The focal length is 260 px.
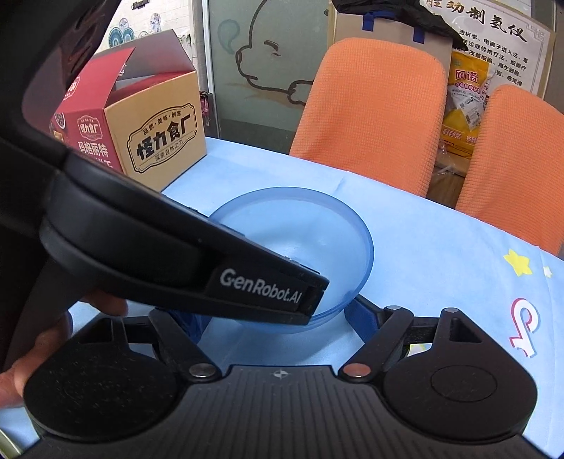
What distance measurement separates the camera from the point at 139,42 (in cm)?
19.2

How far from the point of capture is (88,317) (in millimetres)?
152

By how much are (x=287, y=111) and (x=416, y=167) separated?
37.22 inches

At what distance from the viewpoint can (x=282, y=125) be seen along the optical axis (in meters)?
1.390

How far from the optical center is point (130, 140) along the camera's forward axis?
0.677 ft

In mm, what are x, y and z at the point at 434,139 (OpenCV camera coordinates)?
(359, -211, 522)

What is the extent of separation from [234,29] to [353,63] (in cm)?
97.5

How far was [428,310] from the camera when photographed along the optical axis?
160 mm

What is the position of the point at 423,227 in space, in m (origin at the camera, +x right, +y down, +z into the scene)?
(0.131, -0.002, 0.221)

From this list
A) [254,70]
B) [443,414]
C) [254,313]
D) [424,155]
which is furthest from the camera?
[254,70]

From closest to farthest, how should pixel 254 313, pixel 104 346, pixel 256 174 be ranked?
1. pixel 104 346
2. pixel 254 313
3. pixel 256 174

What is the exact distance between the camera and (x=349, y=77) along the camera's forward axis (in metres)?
0.586

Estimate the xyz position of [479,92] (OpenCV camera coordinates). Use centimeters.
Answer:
(72.8, -50.6, 66.7)

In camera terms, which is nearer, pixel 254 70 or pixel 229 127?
pixel 254 70

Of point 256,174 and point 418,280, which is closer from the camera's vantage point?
point 418,280

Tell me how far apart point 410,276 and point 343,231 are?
74 mm

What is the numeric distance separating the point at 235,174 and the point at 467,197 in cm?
58.4

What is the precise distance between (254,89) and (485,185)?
1251 millimetres

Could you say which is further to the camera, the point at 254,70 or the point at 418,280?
the point at 254,70

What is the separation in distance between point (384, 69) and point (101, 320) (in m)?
0.703

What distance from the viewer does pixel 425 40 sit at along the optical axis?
1.999ft

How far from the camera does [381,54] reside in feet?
1.711

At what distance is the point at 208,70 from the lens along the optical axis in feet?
4.480
